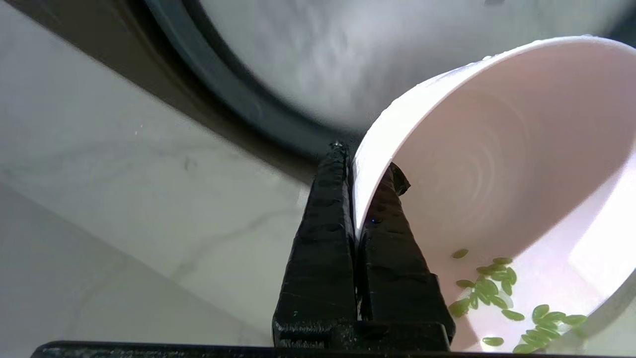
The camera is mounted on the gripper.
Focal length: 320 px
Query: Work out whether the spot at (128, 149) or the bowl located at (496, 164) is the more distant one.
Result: The spot at (128, 149)
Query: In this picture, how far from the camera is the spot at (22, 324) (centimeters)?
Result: 34.5 centimeters
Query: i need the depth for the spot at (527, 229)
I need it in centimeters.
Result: 18.5 centimeters
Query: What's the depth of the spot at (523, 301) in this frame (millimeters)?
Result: 176 millimeters
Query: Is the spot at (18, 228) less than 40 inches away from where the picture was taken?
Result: Yes
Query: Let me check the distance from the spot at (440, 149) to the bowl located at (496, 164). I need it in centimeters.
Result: 3.7 centimeters
